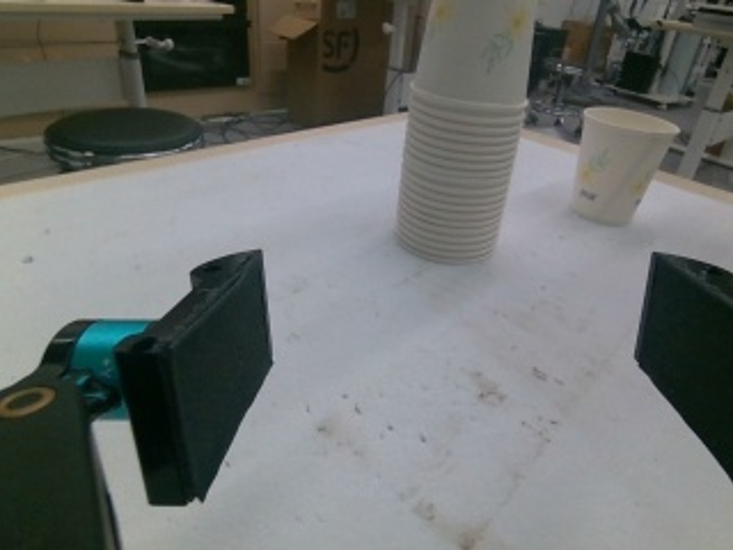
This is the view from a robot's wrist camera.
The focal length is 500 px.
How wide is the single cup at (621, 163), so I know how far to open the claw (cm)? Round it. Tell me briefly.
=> The single cup at (621, 163) has a width of 6 cm.
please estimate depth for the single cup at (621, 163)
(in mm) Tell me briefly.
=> Looking through the camera, the single cup at (621, 163) is about 381 mm away.
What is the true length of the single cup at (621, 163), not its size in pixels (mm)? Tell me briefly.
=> The estimate for the length of the single cup at (621, 163) is 100 mm.
